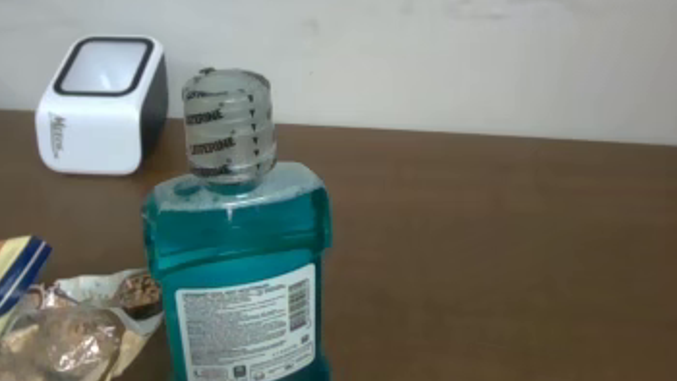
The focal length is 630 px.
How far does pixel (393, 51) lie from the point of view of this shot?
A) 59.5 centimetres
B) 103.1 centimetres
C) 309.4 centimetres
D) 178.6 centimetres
A)
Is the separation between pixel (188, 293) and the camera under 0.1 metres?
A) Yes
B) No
B)
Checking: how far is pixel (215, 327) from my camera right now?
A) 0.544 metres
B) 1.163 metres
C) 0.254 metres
C)
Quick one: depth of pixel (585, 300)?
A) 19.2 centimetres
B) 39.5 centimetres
B)
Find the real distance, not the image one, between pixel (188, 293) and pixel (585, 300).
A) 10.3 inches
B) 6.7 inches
A)
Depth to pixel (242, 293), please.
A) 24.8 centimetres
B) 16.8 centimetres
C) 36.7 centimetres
A)
